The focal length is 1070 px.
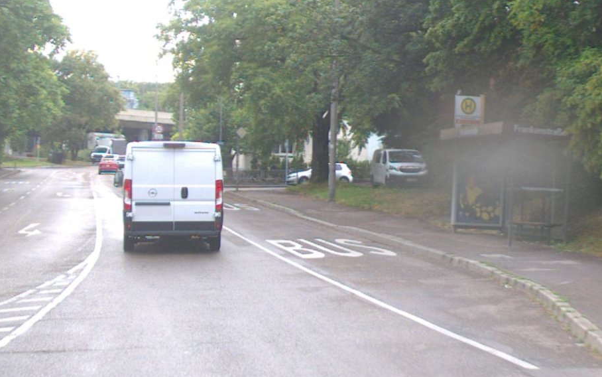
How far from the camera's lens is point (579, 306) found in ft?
41.1

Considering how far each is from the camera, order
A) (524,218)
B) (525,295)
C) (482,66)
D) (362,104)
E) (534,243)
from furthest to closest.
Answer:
(362,104) → (482,66) → (524,218) → (534,243) → (525,295)

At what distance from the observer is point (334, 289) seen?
15.9 m

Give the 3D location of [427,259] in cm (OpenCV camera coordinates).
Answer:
(249, 133, 2090)

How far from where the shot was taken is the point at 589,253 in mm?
20315

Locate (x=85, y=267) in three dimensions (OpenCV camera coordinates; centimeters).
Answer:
(-382, 134, 1953)

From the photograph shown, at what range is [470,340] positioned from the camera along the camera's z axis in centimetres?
1076

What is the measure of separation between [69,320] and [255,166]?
57.7 m

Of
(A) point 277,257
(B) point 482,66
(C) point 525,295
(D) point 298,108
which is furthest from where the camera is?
(D) point 298,108

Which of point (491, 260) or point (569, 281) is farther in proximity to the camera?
point (491, 260)

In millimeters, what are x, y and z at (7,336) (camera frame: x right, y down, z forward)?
(-3109, 1500, 11792)

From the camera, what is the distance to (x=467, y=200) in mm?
26684

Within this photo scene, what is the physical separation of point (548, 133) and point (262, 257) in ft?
22.1

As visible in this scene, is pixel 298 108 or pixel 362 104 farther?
pixel 298 108

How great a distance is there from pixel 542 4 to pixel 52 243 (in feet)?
42.0

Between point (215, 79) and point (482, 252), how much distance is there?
105 ft

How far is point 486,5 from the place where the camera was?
27700 millimetres

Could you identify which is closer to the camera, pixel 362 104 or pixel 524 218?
pixel 524 218

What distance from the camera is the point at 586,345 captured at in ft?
34.8

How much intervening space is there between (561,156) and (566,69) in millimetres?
2010

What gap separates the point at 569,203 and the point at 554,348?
43.4 feet

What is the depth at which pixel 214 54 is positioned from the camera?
50440 millimetres

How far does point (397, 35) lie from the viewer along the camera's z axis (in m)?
38.3
